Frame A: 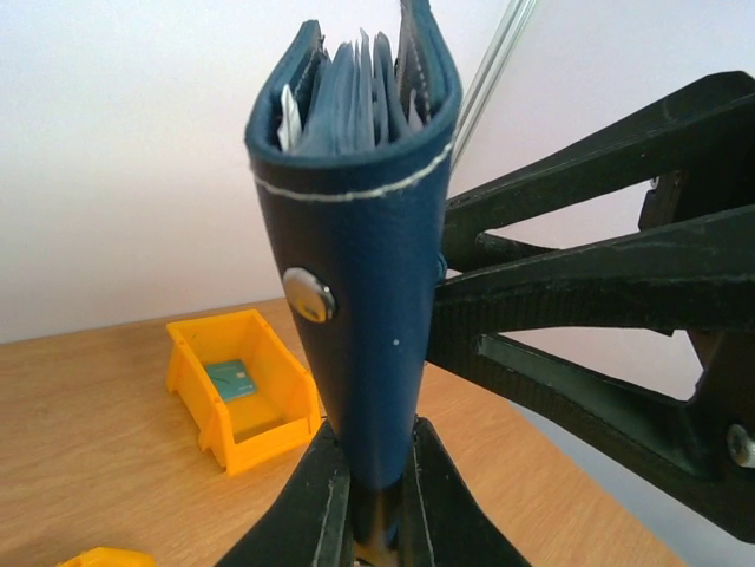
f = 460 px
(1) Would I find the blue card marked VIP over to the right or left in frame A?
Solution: left
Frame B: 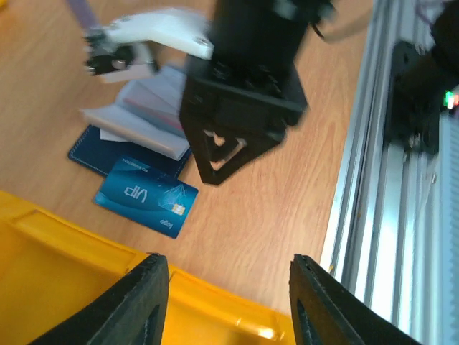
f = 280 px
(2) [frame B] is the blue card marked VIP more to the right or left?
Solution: left
